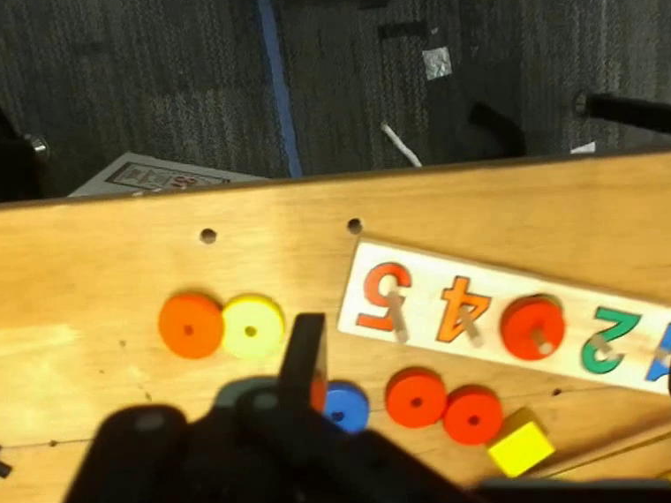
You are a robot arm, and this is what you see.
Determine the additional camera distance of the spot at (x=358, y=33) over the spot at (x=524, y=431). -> 76.6 centimetres
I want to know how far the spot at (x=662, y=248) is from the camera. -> 36.0 centimetres
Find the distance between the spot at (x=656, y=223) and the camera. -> 35.6 centimetres
